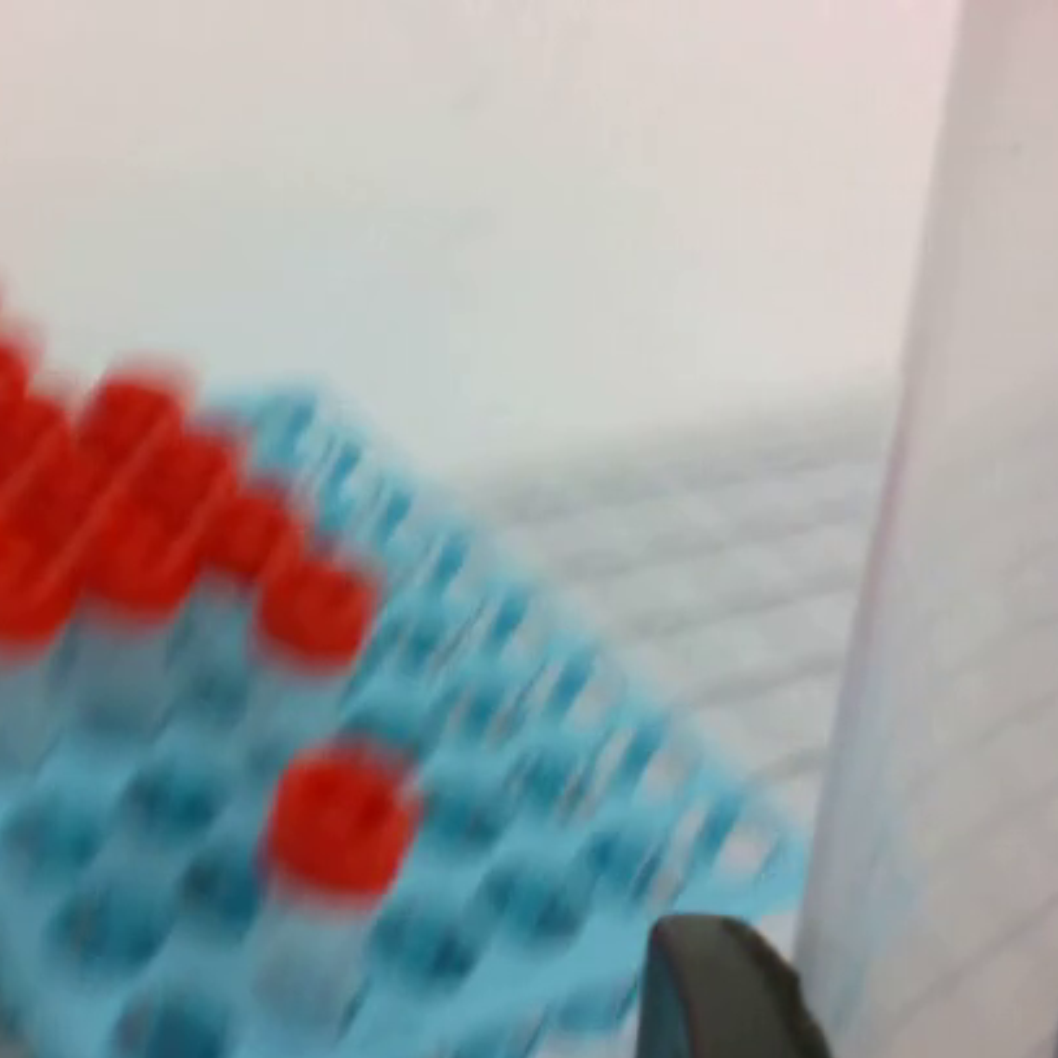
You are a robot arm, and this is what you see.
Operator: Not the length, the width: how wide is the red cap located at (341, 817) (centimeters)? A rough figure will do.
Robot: 3 cm
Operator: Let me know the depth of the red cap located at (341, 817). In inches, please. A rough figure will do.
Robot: 12 in
